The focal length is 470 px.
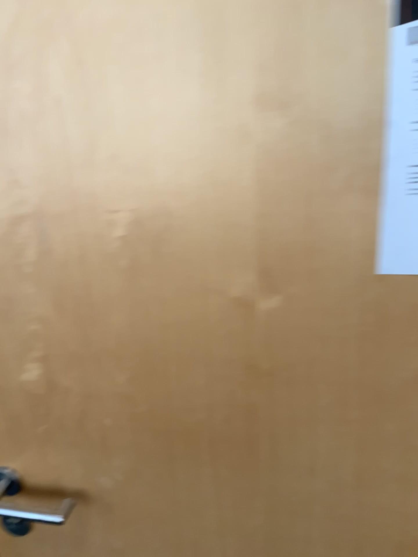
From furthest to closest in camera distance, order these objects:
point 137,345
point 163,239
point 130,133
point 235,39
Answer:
point 137,345
point 163,239
point 130,133
point 235,39

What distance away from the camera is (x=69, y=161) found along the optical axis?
58 cm

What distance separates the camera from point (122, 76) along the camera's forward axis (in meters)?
0.54

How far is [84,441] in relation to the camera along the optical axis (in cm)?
72

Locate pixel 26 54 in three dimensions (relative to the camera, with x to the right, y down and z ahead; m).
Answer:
(-0.21, -0.26, 0.55)

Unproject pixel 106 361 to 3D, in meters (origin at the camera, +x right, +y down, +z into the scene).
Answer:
(-0.14, 0.13, 0.66)

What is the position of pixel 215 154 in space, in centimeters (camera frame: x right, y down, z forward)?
(1, -14, 54)

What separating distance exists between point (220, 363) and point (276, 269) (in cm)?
15

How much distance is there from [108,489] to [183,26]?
0.66m

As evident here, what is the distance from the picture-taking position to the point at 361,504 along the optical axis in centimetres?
66

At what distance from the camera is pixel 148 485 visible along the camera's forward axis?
722mm

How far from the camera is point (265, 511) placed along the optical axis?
70cm

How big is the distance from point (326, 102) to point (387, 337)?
29cm

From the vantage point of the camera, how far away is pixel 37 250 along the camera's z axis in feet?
2.05

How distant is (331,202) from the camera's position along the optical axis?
54 cm

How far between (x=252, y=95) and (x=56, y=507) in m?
0.68

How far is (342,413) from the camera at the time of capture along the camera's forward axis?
24.5 inches

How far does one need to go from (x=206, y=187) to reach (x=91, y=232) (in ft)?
0.54

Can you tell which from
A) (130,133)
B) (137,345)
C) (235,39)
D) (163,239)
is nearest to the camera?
(235,39)

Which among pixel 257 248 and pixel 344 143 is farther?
pixel 257 248

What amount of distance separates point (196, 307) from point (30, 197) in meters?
0.26

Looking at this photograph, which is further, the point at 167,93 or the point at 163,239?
the point at 163,239

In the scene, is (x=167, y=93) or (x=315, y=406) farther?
(x=315, y=406)
